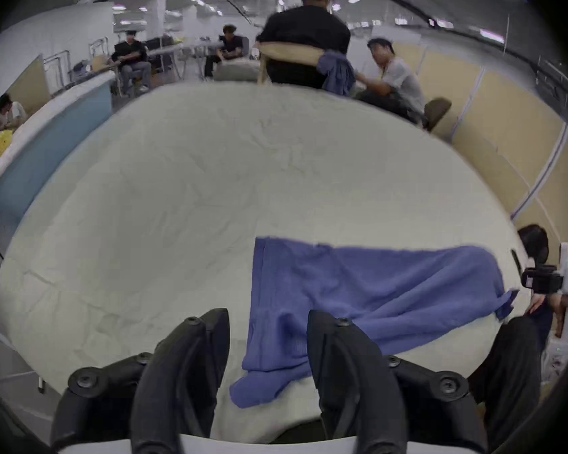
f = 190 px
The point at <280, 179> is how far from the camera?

0.31 metres.

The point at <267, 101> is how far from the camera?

0.56 metres.

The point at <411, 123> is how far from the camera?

1.20 metres.

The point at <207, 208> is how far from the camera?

0.25 metres.

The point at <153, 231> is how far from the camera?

0.21 metres.

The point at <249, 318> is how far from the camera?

0.17 metres.

